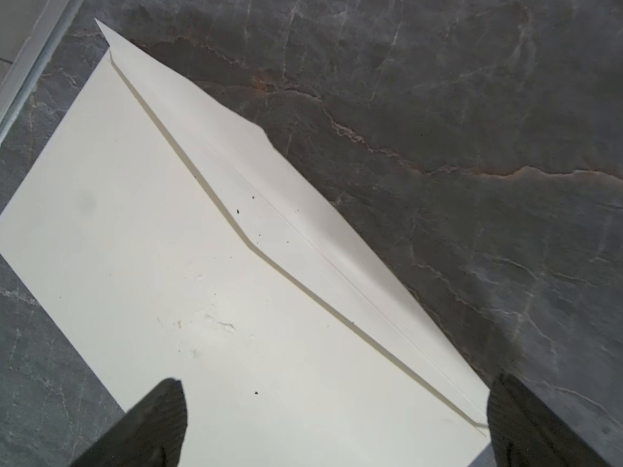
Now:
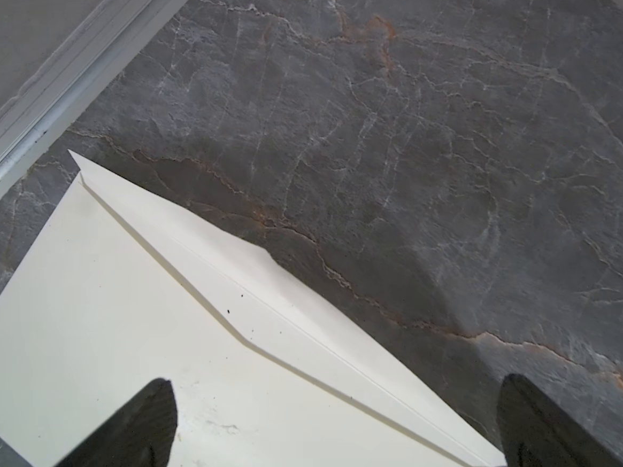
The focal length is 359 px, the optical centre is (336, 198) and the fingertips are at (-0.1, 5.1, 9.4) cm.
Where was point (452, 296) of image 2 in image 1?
[481, 132]
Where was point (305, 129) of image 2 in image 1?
out of view
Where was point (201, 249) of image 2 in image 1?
[210, 137]
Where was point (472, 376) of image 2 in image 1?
[513, 218]
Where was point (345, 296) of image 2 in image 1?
[358, 151]
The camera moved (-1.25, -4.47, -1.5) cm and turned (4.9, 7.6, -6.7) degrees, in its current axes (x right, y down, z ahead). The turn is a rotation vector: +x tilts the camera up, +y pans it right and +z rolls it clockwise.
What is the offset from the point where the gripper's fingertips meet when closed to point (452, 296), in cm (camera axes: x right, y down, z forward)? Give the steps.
In image 1: (481, 132)
Lens distortion: small, but non-square pixels can throw off triangulation
Estimated depth ~ 15.2 cm
Right of the camera ~ 4.9 cm
Down from the camera ~ 3.9 cm
From the fingertips = (right, down, depth) - fingertips = (4.9, 3.9, 15.2) - (-0.1, 5.1, 9.4) = (5.0, -1.2, 5.8) cm
Between the fingers? no
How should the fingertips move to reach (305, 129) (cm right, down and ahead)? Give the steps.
In image 1: out of view, so can't triangulate
Estimated depth ~ 16.7 cm
Right of the camera ~ -1.5 cm
Down from the camera ~ -3.0 cm
From the fingertips = (right, down, depth) - fingertips = (-1.5, -3.0, 16.7) - (-0.1, 5.1, 9.4) = (-1.4, -8.1, 7.3) cm
Between the fingers? no
